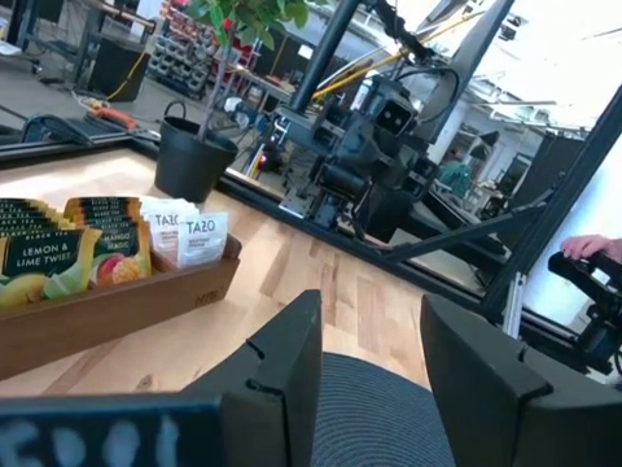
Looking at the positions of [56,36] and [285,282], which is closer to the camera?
[285,282]

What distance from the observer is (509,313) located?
1.907 feet

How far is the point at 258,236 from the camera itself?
1.604 ft

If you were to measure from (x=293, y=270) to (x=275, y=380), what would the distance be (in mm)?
395

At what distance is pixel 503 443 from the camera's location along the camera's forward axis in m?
0.064

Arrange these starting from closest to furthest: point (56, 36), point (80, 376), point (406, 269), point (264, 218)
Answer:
1. point (80, 376)
2. point (264, 218)
3. point (406, 269)
4. point (56, 36)

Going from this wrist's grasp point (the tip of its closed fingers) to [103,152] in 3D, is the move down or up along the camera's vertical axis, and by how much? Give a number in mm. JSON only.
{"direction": "up", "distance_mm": 115}

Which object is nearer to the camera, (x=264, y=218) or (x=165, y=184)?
(x=165, y=184)

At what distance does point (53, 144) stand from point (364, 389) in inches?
16.30

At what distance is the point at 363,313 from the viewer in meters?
0.438

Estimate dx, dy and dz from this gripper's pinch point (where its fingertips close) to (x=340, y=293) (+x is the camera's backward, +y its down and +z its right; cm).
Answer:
(-34.4, 4.5, 1.5)

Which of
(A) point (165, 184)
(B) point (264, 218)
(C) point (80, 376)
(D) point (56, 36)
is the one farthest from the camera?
(D) point (56, 36)

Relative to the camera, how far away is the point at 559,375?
0.062 m

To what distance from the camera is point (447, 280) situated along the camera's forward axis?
0.626m

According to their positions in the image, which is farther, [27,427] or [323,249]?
[323,249]

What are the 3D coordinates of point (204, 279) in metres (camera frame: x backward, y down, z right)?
(-0.336, 0.036, -0.083)

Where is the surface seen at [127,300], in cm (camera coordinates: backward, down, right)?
(-28.0, 4.3, -11.9)

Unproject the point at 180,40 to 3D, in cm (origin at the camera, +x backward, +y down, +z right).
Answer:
(-323.4, -145.2, -97.7)

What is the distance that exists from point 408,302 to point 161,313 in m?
0.299

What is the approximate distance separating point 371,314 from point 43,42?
3.546 meters

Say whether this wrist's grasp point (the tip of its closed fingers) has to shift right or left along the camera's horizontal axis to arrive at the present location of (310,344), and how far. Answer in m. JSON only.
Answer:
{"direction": "left", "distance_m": 0.018}

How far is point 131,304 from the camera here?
28.4 centimetres

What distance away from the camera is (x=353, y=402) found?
1.038 ft

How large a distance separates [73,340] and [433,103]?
491 mm

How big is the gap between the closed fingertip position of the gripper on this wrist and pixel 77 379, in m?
0.213

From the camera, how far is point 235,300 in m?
0.370

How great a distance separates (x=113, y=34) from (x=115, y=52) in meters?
0.217
